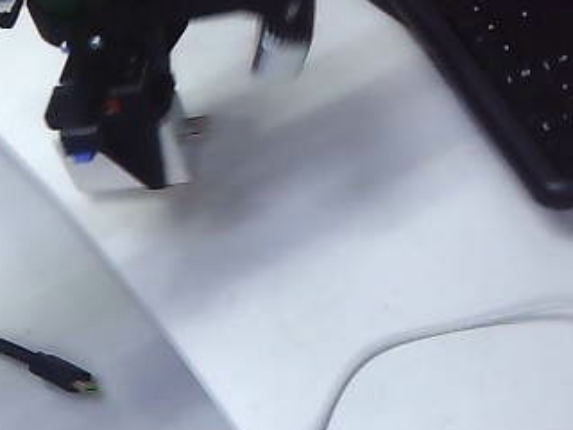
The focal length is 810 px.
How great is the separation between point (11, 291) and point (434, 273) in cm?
25.9

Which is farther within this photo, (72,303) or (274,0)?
(72,303)

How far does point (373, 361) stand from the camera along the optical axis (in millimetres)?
385

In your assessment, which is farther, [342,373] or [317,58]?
[317,58]

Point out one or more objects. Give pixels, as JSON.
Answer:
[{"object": "thin white cord", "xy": [401, 341]}]

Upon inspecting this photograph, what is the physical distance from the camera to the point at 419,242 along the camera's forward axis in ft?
1.396

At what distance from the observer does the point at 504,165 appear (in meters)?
0.451

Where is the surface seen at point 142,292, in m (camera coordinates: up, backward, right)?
(-0.041, -0.427, -0.077)

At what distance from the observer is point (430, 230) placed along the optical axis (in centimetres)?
43.0

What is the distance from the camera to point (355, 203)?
0.447 metres

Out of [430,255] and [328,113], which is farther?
[328,113]

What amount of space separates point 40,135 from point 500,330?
30.6 cm

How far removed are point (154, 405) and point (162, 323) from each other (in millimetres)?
52

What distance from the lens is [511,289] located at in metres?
0.402

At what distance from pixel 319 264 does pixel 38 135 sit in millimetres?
213

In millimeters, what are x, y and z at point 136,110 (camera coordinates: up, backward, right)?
(46, -358, -65)

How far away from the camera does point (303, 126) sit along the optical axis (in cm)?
49.0

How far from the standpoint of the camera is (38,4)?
0.360 m
